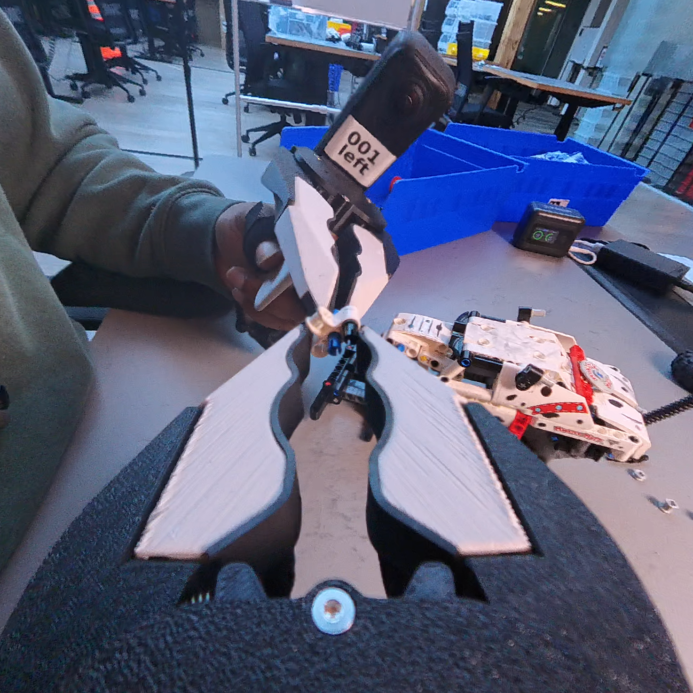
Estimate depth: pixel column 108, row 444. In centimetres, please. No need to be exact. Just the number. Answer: 23
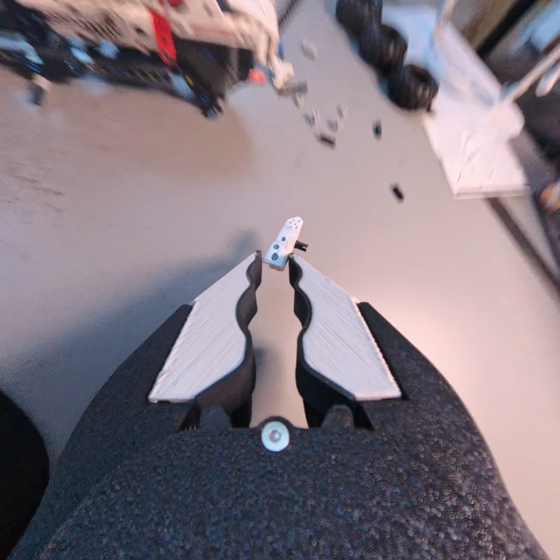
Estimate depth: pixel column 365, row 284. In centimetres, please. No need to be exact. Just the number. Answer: 20
